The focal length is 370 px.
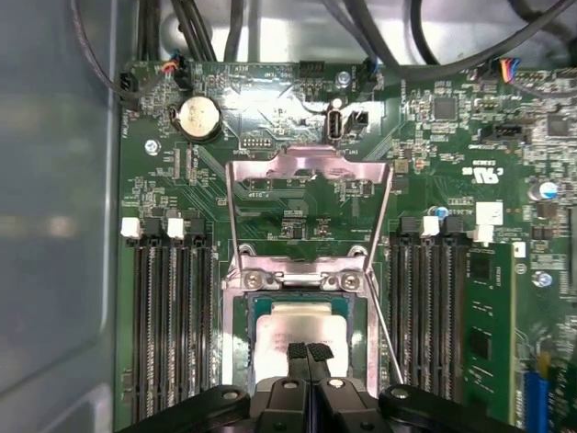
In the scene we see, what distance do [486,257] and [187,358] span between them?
14.6cm

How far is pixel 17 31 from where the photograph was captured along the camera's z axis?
0.11 m

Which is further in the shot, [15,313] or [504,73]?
[504,73]

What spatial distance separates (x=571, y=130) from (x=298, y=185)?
0.14 metres

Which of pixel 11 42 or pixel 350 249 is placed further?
pixel 350 249

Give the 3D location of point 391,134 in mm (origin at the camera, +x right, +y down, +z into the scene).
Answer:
(52, -41, 183)

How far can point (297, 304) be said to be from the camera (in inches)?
6.77

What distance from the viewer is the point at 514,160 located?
184 mm

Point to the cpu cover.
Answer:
[310, 163]

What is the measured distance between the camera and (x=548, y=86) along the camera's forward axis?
0.611 feet

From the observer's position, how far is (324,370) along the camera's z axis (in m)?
0.13

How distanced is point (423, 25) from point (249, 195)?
133 millimetres

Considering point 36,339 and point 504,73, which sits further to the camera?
point 504,73

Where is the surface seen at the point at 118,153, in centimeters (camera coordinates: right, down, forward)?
(-8.4, -3.1, 17.9)

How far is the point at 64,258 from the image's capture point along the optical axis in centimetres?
13.9

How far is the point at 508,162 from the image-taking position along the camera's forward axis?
7.24 inches

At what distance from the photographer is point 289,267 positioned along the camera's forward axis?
6.91 inches

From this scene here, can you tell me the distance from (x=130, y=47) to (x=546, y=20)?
20.4cm
